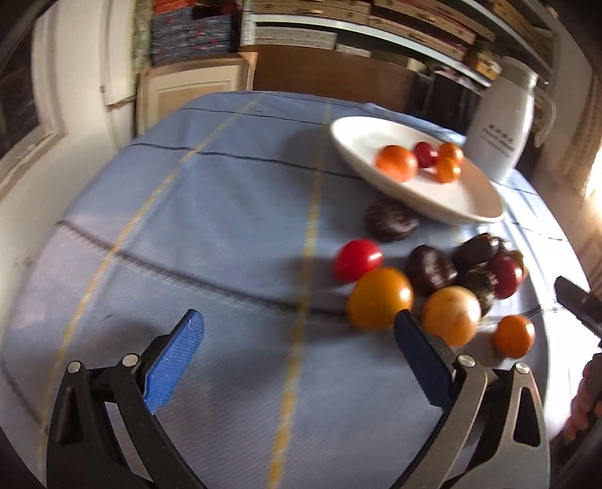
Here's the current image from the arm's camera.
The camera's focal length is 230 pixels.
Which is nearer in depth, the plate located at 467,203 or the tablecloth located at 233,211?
The tablecloth.
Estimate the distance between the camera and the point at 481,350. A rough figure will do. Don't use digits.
Twelve centimetres.
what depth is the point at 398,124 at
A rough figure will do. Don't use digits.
Thirty-three centimetres.
